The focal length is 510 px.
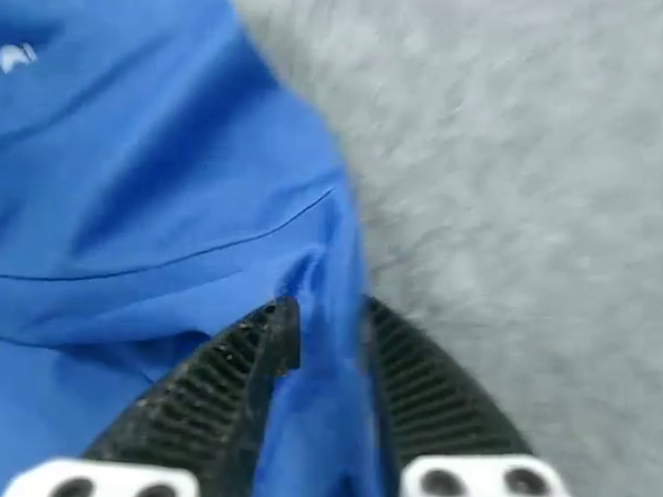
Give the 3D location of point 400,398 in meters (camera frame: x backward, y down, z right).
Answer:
(-0.098, 0.029, 0.013)

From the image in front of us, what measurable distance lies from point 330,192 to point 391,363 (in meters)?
0.080

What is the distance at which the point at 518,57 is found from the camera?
7.66 inches

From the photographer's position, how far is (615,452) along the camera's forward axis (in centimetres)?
19.2

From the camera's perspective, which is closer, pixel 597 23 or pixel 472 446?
pixel 472 446

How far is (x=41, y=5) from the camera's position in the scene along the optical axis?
183 mm

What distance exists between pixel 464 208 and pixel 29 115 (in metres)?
0.161

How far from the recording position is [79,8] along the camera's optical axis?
0.184 meters

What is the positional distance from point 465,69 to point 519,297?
0.089 m

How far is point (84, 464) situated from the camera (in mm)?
77

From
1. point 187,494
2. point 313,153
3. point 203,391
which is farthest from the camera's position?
point 313,153

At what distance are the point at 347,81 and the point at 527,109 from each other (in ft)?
0.226

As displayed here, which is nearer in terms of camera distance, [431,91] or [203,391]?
[203,391]

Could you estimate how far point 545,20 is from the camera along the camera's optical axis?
0.195 m

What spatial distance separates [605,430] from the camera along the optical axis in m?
0.191

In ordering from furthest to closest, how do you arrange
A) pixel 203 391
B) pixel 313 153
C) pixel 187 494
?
pixel 313 153 > pixel 203 391 > pixel 187 494

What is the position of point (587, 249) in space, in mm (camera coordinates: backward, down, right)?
(-194, 0, 96)

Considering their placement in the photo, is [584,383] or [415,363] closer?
[415,363]

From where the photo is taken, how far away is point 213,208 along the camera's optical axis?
177 mm

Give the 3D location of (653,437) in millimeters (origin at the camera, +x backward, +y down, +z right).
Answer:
(-192, 71, 120)

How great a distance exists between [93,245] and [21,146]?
0.152ft

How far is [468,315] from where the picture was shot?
0.194m

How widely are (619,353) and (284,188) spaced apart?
0.138 metres
